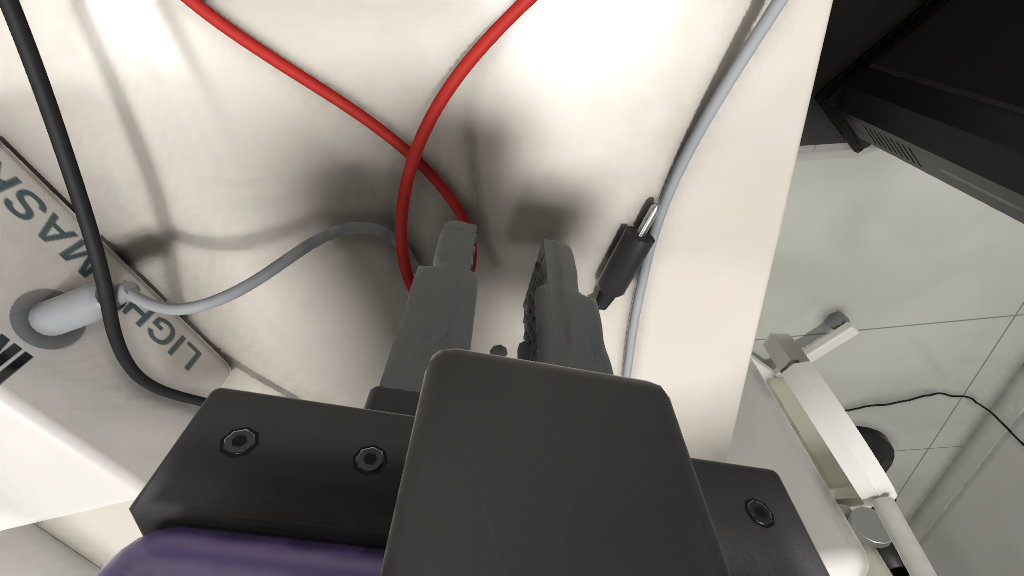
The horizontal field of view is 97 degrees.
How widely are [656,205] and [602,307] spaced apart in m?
0.05

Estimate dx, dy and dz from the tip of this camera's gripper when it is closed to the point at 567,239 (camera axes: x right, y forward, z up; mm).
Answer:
(26, 28, 12)

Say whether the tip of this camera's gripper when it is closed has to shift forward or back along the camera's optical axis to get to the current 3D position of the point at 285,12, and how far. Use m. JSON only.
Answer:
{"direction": "back", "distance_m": 0.018}

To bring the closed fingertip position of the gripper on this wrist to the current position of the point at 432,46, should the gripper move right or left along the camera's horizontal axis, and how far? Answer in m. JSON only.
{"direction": "left", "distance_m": 0.022}

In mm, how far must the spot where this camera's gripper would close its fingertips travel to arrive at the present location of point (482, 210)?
32

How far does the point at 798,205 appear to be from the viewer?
104.6cm

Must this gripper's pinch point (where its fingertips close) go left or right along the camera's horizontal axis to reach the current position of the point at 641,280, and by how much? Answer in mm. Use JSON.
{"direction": "right", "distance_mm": 58}

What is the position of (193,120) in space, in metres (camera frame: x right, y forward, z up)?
(-0.111, 0.159, 0.058)

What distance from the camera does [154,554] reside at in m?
0.05

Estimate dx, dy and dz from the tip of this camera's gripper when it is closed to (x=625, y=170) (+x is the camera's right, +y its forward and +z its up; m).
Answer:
(0.046, 0.011, 0.036)

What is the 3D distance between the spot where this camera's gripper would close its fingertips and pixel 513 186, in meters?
0.03

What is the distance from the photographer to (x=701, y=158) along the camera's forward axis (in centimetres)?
16.6

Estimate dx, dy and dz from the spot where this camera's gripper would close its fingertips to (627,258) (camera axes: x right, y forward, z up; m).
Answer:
(0.048, 0.019, 0.004)

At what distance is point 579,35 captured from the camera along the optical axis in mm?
143

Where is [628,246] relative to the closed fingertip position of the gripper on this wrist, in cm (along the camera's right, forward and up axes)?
(4.8, 1.7, 0.8)

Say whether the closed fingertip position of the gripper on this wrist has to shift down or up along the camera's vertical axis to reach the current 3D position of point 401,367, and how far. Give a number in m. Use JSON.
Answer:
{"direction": "down", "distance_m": 0.024}

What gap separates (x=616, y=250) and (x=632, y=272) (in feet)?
0.04

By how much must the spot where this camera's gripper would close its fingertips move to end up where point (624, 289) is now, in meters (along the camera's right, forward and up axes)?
(0.050, 0.028, -0.008)

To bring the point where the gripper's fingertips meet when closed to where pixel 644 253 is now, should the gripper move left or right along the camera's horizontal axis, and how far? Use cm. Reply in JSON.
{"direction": "right", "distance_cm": 5.5}
